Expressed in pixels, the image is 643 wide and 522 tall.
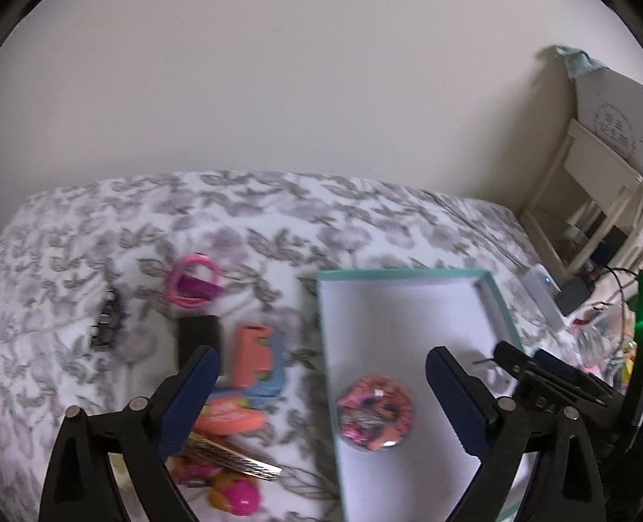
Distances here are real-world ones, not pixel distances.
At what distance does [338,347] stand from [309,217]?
19.3 centimetres

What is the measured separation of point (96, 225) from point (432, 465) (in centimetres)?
56.5

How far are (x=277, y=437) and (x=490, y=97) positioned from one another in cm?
59.6

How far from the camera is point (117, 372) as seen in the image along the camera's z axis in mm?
194

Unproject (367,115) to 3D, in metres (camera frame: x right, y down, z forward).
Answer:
(0.077, -0.244, 0.389)

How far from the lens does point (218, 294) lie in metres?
0.256

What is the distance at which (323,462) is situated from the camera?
0.176 meters

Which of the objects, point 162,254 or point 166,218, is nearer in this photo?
point 162,254

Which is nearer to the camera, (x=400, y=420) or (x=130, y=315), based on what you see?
(x=400, y=420)

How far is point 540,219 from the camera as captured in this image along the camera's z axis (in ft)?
1.644

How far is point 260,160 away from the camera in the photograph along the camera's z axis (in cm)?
43.7

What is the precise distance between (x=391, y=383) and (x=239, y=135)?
0.429m

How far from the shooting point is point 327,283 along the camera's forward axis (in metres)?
0.282

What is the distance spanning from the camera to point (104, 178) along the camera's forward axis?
0.420 meters

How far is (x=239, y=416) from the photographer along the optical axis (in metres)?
0.178

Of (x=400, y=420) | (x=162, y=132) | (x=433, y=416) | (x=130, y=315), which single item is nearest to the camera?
(x=400, y=420)

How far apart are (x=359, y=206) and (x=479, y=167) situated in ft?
0.966

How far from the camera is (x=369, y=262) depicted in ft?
1.076

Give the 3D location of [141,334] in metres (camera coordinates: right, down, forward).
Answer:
(-0.193, 0.076, 0.228)

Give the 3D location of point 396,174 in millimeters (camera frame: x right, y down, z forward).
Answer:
(140, -163, 463)

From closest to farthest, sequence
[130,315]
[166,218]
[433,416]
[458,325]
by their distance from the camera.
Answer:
1. [433,416]
2. [130,315]
3. [458,325]
4. [166,218]

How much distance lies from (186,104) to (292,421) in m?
0.486
